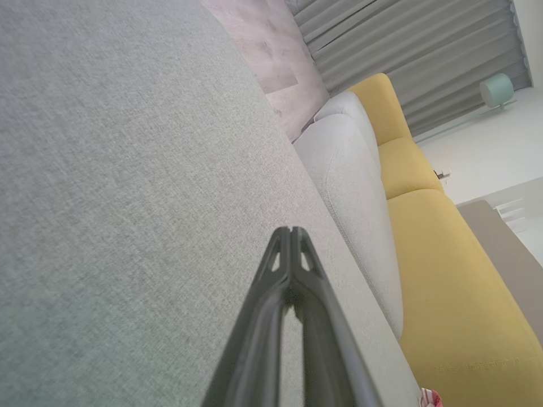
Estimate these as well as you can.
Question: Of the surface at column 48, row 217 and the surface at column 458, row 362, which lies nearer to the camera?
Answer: The surface at column 48, row 217.

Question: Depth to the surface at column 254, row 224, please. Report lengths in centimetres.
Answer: 22.8 cm.

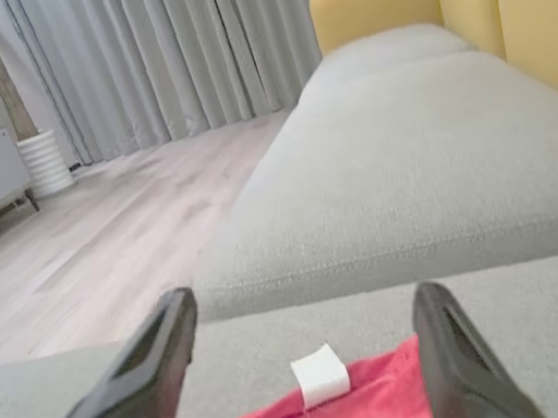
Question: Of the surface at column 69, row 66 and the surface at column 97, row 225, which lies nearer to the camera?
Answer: The surface at column 97, row 225.

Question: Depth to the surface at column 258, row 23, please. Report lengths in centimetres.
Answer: 362.2 cm.

